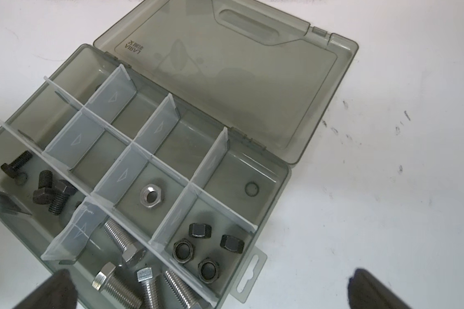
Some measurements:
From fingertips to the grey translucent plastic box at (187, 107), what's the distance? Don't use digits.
nine inches
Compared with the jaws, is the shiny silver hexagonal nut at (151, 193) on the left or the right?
left
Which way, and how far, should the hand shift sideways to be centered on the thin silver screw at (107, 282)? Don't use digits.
left four inches
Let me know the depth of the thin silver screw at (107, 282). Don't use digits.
ten inches
